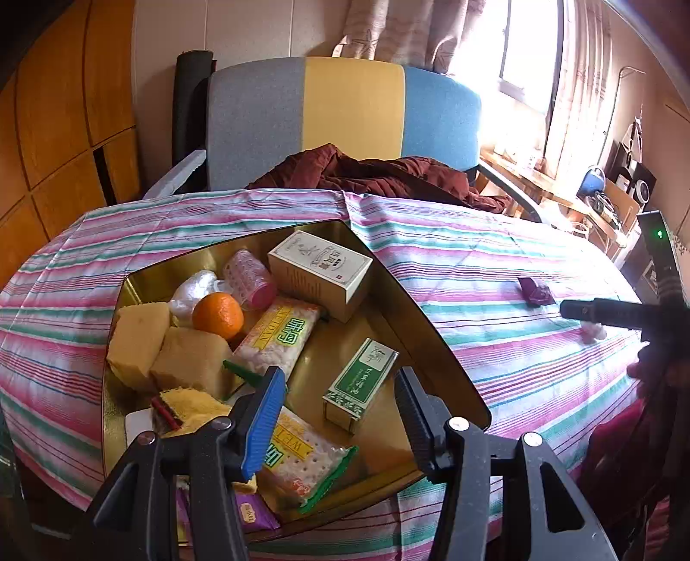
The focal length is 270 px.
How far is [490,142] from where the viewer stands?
1.13 meters

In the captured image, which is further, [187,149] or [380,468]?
[187,149]

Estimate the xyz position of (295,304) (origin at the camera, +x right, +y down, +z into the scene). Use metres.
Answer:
(-0.043, 0.003, 0.261)

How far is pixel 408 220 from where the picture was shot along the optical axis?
17.21 inches

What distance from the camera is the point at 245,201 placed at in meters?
0.45

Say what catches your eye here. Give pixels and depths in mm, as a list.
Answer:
- tangerine (218, 315): 220 mm
- green carton (362, 384): 189 mm
- beige carton (321, 268): 252 mm
- pink hair roller (252, 281): 263 mm

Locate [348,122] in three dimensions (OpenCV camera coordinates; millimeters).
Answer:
(34, -660, 818)

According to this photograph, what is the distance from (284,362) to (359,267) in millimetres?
114

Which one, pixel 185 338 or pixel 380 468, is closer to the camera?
pixel 380 468

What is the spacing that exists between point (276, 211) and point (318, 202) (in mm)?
80

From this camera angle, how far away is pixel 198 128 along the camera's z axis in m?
0.80

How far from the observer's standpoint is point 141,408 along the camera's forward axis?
18.4 centimetres

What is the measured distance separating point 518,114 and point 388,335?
164.7cm

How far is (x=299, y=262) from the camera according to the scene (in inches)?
10.15

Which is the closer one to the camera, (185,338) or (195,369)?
(195,369)

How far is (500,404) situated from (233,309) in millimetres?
273

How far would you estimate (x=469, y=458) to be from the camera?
58mm

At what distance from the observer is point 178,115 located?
0.74m
